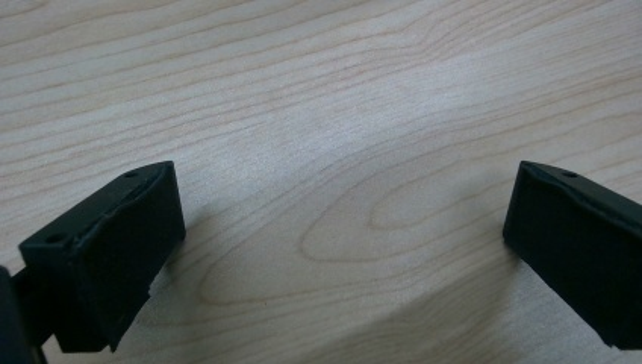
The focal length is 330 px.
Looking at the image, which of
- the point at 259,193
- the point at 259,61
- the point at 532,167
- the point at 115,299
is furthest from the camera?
the point at 259,61

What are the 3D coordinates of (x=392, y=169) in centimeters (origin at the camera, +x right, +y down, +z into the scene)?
(2.4, -0.4, 11.1)

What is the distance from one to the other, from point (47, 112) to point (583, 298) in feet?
0.550

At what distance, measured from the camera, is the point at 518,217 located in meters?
0.085

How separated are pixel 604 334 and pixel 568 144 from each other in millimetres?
75

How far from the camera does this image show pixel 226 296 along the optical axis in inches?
3.72

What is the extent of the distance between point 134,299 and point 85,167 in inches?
2.57

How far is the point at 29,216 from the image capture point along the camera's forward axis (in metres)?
0.102

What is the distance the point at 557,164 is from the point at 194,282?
0.126 metres

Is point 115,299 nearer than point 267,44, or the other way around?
point 115,299

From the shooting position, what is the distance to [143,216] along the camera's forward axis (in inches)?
2.71

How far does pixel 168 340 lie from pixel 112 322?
0.035 metres

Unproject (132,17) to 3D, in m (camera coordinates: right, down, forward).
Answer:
(-0.078, -0.068, 0.135)

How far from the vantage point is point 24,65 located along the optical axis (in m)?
0.124

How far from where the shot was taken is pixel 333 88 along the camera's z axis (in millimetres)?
123

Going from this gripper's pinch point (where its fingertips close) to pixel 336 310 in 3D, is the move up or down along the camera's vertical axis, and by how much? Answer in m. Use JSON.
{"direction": "down", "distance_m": 0.035}

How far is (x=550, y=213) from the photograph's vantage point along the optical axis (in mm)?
75

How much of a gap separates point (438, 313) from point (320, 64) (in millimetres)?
96

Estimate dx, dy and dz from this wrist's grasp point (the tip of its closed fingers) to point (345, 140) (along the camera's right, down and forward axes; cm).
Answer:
(-0.1, -1.7, 0.3)

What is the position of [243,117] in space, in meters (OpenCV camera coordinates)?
(-0.028, -0.023, 0.117)

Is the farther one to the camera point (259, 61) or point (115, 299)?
point (259, 61)

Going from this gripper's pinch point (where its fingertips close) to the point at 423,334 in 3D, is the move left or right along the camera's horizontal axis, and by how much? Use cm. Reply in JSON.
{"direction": "right", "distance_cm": 1.9}

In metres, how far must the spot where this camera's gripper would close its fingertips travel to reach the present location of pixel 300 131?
0.027

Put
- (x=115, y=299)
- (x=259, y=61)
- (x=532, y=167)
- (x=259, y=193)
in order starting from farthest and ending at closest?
(x=259, y=61)
(x=259, y=193)
(x=532, y=167)
(x=115, y=299)

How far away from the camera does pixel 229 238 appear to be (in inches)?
3.97

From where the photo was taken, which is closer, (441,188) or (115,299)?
(115,299)

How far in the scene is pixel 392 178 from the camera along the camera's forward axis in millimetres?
110
